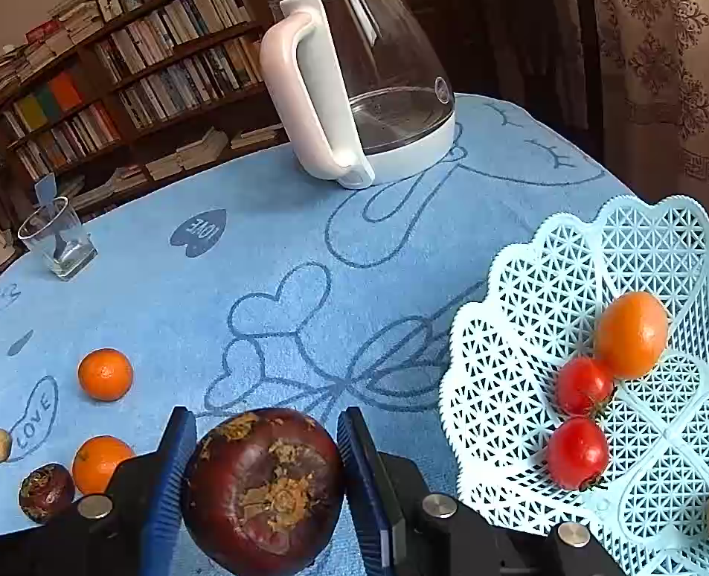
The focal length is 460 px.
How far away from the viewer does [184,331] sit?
1.025 feet

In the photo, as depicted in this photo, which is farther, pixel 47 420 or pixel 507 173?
pixel 507 173

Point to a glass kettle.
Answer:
[358,78]

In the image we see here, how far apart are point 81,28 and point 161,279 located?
1.825 metres

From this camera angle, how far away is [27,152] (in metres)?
1.925

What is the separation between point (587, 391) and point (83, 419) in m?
0.310

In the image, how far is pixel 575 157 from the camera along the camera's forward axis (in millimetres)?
351

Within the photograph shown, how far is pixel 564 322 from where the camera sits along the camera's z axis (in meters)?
0.215

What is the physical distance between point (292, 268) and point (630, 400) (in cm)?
24.1

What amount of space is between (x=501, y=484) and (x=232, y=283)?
0.249m

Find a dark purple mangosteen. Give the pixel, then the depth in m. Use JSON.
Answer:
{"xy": [264, 491], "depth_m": 0.094}

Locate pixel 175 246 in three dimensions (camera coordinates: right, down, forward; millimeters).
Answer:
(-171, -41, 415)

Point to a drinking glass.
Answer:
[56,244]

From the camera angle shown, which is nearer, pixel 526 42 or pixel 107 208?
pixel 526 42

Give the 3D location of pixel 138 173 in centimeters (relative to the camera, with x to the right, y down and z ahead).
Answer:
(-103.2, -57.2, 200.0)

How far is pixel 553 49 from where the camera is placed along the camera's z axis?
38.61 inches

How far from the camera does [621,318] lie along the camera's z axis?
0.607ft

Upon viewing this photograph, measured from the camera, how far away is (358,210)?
36.6cm

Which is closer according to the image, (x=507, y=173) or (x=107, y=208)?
(x=507, y=173)

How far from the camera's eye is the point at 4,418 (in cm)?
28.7
